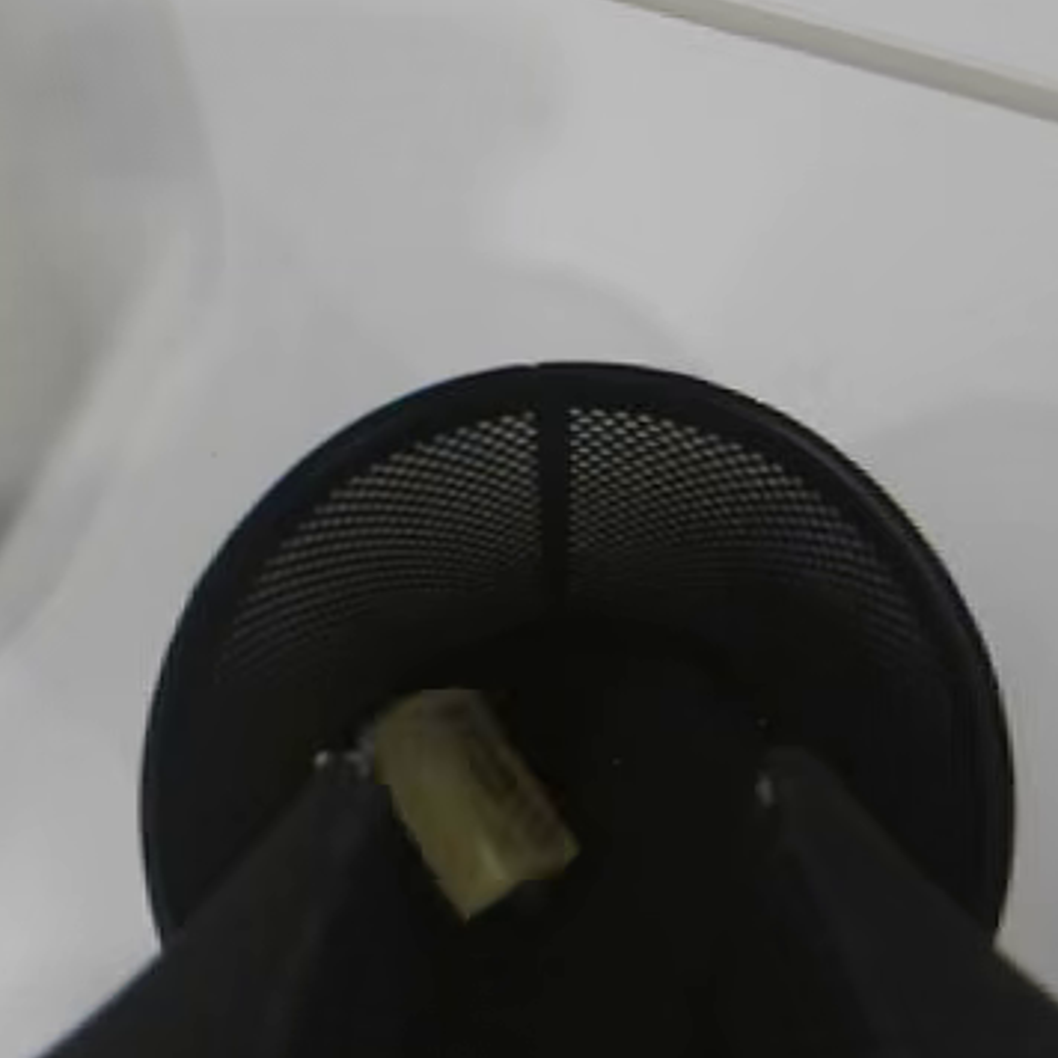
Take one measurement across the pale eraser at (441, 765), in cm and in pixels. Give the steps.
True size: about 3.4 cm
Endpoints: (397, 701), (524, 884)
Apparent size = sqrt((524 - 397)^2 + (884 - 701)^2) = 223 px
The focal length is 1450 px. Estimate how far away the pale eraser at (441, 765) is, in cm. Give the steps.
Distance from the camera = focal length * true size / apparent size = 1450 * 3.4 / 223 = 22.1 cm
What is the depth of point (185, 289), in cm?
26.7
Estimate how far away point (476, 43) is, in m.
0.284
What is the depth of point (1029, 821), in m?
0.230
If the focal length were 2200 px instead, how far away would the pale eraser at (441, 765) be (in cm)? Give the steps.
Distance from the camera = focal length * true size / apparent size = 2200 * 3.4 / 223 = 33.5 cm
